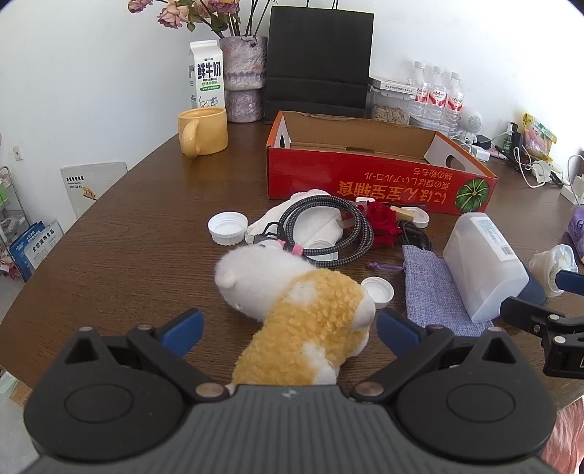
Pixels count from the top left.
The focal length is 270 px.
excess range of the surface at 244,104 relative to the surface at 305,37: 11.9 cm
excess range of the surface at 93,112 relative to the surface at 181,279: 50.1 cm
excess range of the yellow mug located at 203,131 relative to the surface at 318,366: 31.7 cm
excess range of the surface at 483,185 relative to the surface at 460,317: 10.5 cm
